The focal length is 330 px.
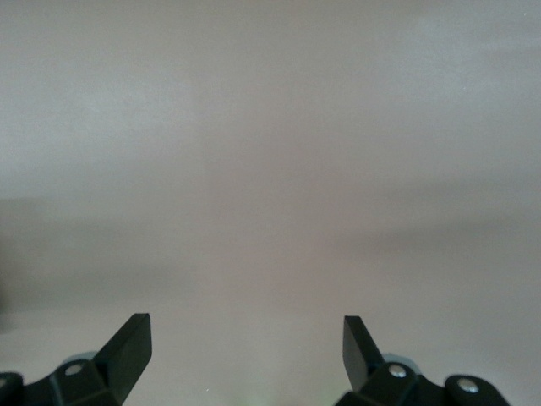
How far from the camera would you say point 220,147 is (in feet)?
1.77

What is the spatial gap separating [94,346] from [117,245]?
21.9 centimetres

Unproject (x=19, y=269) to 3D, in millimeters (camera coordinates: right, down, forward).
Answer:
(-468, 121, 600)

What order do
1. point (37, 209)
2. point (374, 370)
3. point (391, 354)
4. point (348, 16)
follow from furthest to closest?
point (391, 354), point (37, 209), point (348, 16), point (374, 370)

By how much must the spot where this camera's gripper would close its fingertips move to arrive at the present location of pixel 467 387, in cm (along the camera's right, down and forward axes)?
(6.7, -0.7, -7.0)

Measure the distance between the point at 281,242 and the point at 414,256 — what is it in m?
0.23

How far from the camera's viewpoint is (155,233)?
57.7 cm

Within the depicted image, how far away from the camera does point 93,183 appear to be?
22.09 inches

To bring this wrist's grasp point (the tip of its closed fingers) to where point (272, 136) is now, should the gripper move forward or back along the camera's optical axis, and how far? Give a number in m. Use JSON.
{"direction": "forward", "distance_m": 0.370}

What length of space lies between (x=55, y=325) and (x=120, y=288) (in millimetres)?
159

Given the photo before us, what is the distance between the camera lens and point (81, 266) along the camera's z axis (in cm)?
59.5

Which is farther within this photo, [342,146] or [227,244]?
[227,244]

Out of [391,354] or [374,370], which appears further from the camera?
[391,354]

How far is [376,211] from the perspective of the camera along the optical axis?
555 millimetres

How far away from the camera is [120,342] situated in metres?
0.12

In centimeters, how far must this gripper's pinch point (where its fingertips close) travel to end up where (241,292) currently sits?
44.6

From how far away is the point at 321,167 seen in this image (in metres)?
0.54

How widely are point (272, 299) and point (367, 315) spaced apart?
17.6 centimetres

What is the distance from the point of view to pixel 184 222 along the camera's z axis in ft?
1.87

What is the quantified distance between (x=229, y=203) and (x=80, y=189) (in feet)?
0.85

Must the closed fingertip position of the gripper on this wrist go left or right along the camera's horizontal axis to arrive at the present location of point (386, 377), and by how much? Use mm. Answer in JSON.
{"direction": "right", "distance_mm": 46}

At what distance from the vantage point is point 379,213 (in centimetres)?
55.6

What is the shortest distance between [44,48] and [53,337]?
52.4cm

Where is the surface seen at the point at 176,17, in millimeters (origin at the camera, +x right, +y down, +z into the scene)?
(-148, -288, 499)

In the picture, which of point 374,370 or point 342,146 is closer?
point 374,370

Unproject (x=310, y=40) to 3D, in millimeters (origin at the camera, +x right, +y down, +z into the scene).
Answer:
(58, -252, 500)

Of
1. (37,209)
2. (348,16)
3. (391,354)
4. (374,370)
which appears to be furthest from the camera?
(391,354)
